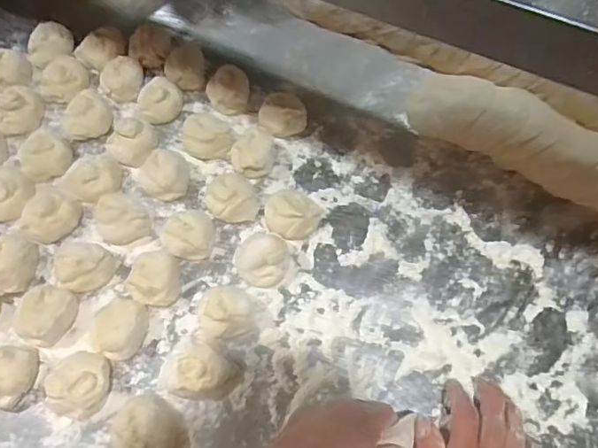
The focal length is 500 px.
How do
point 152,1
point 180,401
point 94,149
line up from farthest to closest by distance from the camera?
point 152,1, point 94,149, point 180,401

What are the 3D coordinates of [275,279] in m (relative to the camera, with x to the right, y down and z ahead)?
(-0.023, 0.056, 0.498)

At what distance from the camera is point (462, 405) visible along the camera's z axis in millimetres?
431

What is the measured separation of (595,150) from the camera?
0.543 m

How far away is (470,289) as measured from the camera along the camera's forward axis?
1.678ft

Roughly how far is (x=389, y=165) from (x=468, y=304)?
0.173 meters

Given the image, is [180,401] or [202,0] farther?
[202,0]

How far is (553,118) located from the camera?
56.2 centimetres

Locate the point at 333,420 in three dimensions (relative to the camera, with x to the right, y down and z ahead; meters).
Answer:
(0.025, 0.144, 0.364)

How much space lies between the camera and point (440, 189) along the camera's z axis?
0.550m

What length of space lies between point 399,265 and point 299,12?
0.358m

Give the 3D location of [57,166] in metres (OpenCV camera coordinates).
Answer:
(-0.266, -0.063, 0.541)

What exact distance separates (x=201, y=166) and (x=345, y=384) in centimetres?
27.9

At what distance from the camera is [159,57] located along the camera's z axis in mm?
593

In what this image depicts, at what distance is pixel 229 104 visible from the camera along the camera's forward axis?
56.2 cm

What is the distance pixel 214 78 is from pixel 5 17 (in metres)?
0.302

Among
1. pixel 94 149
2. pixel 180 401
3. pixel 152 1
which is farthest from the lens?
pixel 152 1

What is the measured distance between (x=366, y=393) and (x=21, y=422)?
1.030ft

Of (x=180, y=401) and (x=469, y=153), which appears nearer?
(x=180, y=401)

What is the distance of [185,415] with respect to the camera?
0.450m

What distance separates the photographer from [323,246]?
525 millimetres

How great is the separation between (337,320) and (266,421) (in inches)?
4.64
